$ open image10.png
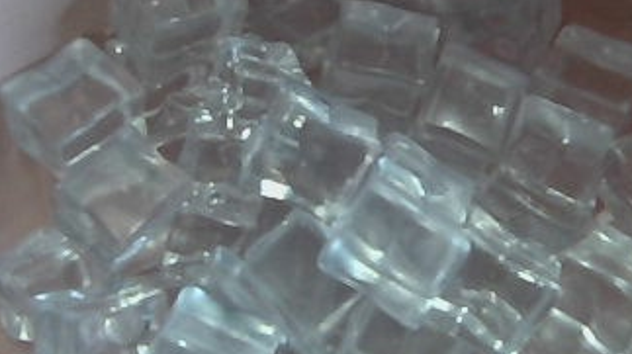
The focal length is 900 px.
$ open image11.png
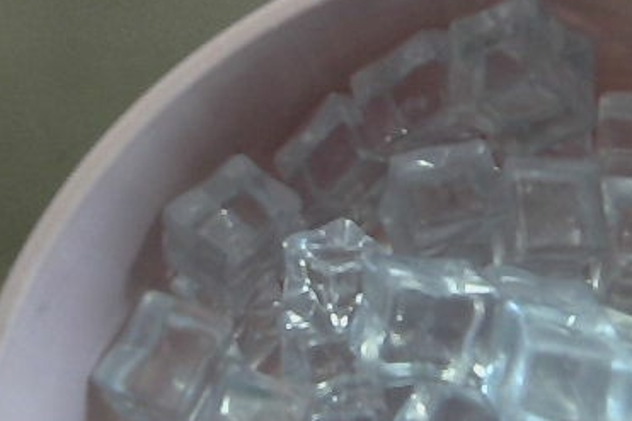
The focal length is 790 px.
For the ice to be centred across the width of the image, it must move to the left.
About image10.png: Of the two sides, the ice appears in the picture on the left.
